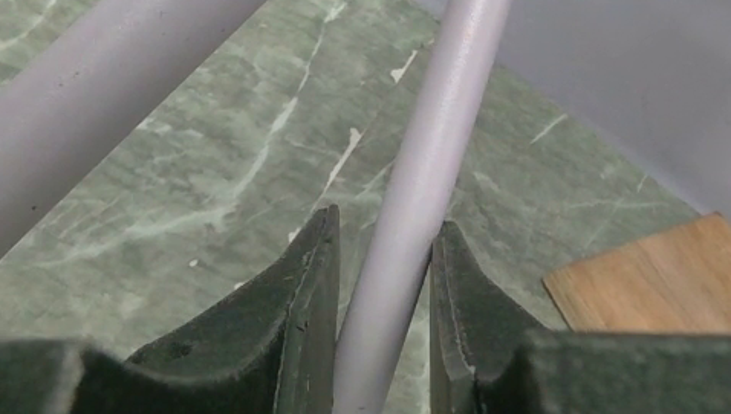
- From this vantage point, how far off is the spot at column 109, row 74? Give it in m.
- 0.110 m
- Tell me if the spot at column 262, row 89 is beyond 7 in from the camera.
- yes
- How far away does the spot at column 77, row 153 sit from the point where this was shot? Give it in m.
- 0.111 m
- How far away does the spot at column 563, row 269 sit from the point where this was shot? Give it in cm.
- 37.7 cm
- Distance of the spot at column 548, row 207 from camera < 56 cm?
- yes
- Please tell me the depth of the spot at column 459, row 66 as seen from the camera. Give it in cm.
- 13.0 cm
